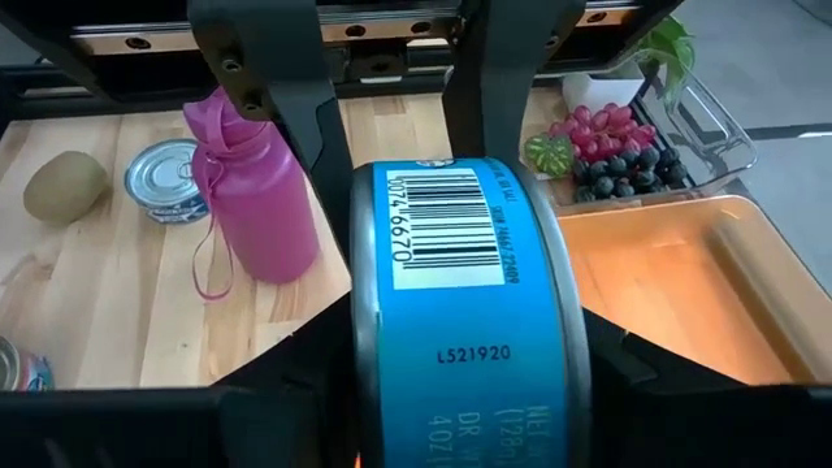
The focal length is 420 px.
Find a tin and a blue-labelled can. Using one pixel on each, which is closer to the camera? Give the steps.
Tin: pixel (160, 183), depth ~ 39.7 cm
Blue-labelled can: pixel (472, 350), depth ~ 6.0 cm
Depths: 6.0 < 39.7
Closer: blue-labelled can
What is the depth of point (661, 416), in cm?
5.4
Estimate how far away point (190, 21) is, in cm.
9.3
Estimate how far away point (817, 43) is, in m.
2.202
